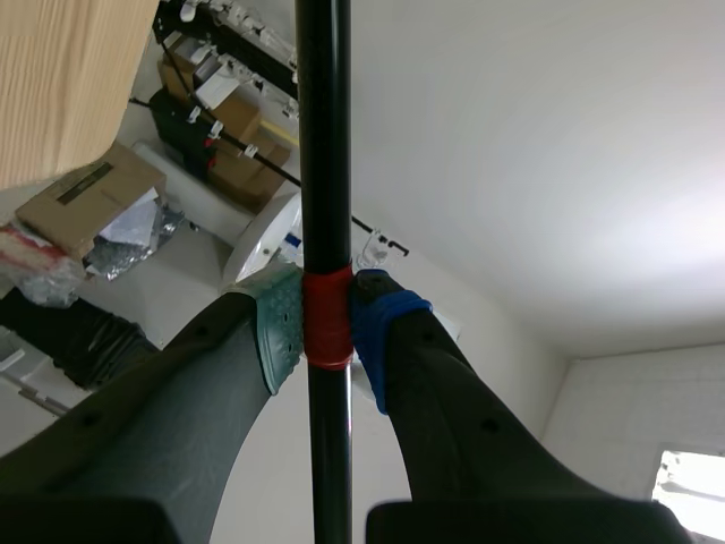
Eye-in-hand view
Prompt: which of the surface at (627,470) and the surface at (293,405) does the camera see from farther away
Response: the surface at (293,405)

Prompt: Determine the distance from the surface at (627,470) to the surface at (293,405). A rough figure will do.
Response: 1.6 m

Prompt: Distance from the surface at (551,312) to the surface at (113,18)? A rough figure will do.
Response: 2.4 m

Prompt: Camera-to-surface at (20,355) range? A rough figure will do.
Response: 1.8 m

